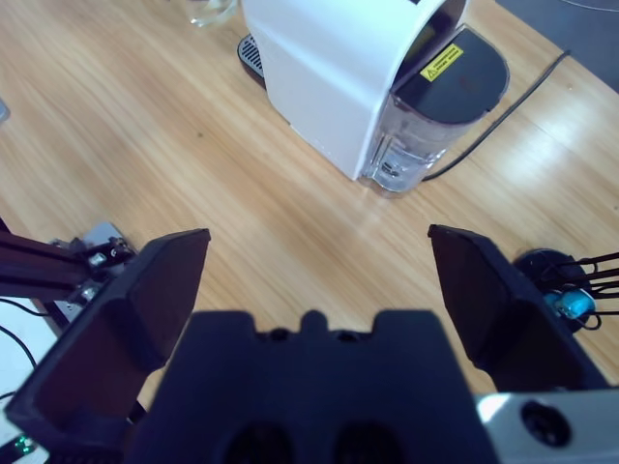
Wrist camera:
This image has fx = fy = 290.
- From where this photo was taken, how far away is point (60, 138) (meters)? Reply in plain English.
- From where the picture was taken, point (60, 138) is about 0.405m away.
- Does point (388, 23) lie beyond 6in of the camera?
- yes
